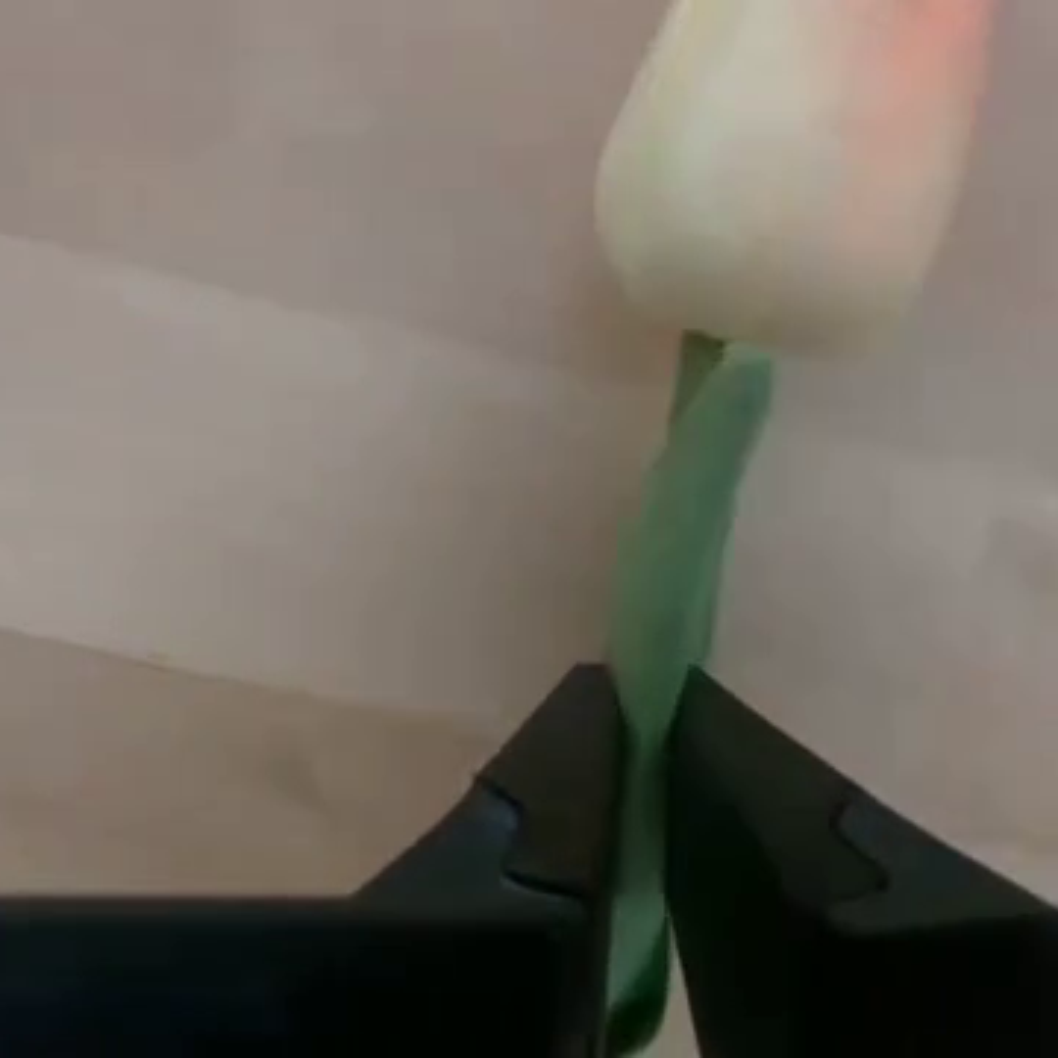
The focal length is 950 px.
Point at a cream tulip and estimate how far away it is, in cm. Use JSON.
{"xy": [786, 151], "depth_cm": 8.4}
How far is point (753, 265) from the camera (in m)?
0.088
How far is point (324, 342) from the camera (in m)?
0.113
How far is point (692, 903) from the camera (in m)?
0.087
